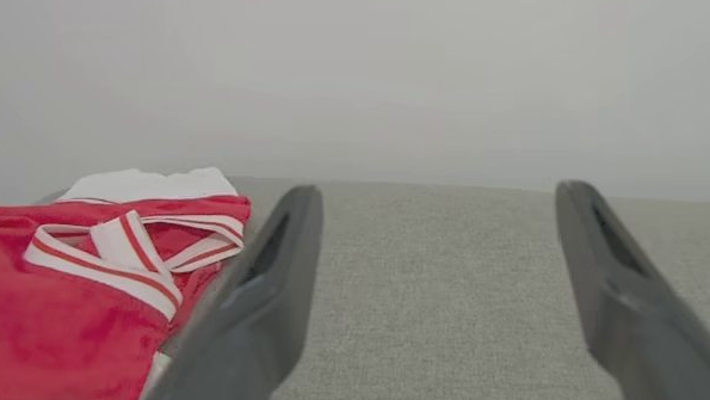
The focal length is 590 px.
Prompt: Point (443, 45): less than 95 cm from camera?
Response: Yes

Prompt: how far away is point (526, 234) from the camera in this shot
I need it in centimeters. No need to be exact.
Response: It's roughly 39 cm from the lens.

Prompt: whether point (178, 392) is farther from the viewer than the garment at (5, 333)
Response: No

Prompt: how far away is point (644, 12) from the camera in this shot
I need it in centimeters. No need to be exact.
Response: Close to 55 cm.

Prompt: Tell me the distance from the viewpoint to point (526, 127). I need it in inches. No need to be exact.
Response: Point (526, 127) sits about 25 in away.

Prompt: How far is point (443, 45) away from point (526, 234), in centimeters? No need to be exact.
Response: ~27 cm

